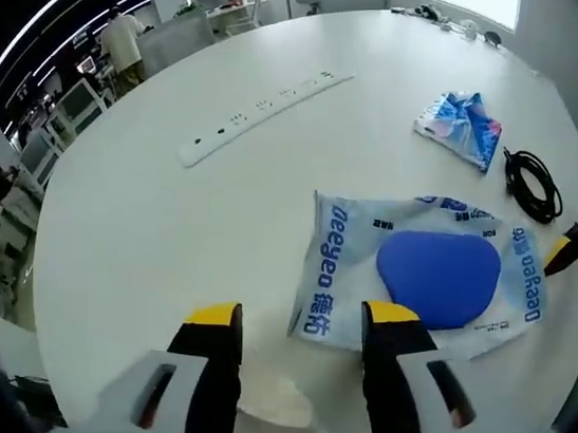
The power strip located at 262,113 farther than point 406,224 by? Reply in plain English.

That's about 0.115 m.

Tell me the distance from the viewpoint to point 453,253. Reply in plain English.

Around 0.133 m.

In terms of distance to the camera, which is greater: point 354,378 or point 206,57? Reply in plain English.

Point 206,57 is the more distant one.

